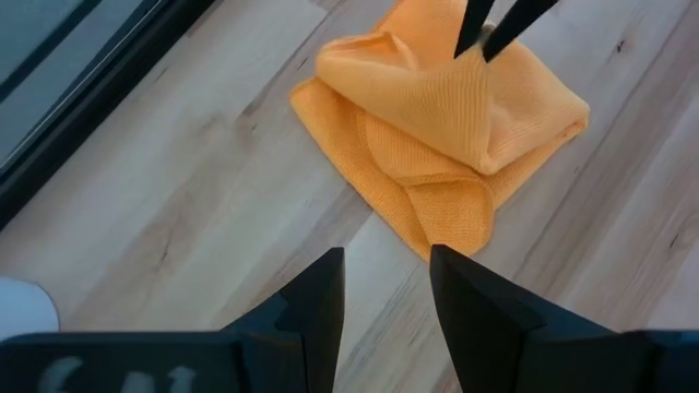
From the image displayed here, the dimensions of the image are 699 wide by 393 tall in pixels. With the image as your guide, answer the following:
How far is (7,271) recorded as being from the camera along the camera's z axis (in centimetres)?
26.8

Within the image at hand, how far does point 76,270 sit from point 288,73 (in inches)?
8.64

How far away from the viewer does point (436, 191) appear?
22.8 centimetres

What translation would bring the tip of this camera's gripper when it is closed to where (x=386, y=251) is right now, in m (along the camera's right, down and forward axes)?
(0.012, 0.015, 0.130)

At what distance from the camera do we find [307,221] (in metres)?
0.251

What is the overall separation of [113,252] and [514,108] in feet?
1.001

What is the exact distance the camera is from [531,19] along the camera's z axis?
0.141 m

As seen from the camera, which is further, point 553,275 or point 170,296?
point 170,296

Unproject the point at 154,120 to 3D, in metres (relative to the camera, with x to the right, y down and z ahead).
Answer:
(-0.161, -0.065, 0.286)

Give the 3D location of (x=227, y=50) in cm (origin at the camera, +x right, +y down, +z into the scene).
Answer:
(-10.5, -12.5, 29.4)

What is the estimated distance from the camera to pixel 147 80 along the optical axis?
0.296 metres

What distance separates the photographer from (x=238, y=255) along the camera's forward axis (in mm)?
250

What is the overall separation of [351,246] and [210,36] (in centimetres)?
21.7

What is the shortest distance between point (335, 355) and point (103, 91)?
308 millimetres

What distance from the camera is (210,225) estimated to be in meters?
0.258

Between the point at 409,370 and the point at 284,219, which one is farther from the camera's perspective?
the point at 284,219

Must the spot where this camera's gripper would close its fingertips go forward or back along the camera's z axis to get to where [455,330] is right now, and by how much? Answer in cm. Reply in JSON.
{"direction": "back", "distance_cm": 2.5}

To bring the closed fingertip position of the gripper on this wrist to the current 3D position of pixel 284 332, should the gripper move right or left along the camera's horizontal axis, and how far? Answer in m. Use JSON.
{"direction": "left", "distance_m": 0.021}

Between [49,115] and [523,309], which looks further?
[49,115]

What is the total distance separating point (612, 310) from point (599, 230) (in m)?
0.049

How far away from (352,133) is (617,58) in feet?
0.660

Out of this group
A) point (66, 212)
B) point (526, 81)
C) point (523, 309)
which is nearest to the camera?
point (523, 309)

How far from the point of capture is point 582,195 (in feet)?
0.766

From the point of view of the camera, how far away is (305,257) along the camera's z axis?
24.5 centimetres

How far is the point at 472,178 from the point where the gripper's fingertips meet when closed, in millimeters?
129

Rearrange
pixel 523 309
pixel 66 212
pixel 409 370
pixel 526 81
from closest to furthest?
pixel 523 309, pixel 409 370, pixel 526 81, pixel 66 212

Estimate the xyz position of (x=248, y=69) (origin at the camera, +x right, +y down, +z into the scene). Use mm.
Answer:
(-85, -107, 288)
